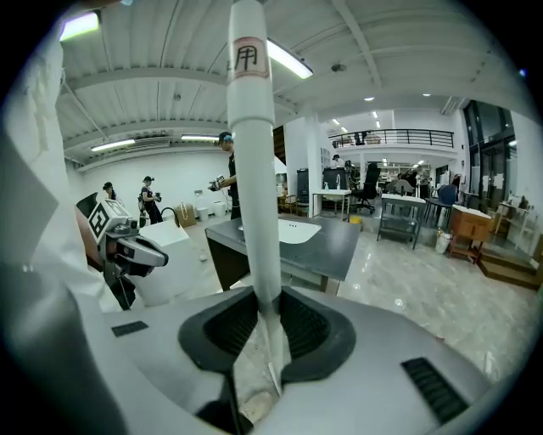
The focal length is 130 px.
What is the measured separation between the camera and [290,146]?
3.066m

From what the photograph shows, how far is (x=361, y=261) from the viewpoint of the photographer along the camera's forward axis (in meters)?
1.426

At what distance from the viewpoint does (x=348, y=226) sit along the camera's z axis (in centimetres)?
60.8

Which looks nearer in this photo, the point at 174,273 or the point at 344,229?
the point at 344,229

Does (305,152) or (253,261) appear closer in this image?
(253,261)

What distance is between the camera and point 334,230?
1.893 ft

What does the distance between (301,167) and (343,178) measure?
44.12 inches

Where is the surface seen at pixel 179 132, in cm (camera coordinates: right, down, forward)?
(-243.9, -239.8, 257.7)

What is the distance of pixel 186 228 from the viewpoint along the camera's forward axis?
3.317 metres

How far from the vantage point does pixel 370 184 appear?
7.501 feet

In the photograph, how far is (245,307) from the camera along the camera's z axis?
0.273 ft

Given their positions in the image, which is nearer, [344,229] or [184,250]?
[344,229]

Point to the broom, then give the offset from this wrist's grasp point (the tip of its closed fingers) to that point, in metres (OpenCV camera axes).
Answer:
(252, 152), offset (-0.002, -0.087, -0.048)

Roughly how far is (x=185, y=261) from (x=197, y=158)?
3.813m

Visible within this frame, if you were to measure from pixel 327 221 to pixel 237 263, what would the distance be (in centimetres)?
77.3

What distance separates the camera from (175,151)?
10.062ft

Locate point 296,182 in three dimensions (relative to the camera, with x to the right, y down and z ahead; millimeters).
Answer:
(685, -1073, 3338)

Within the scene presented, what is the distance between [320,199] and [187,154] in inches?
163.11
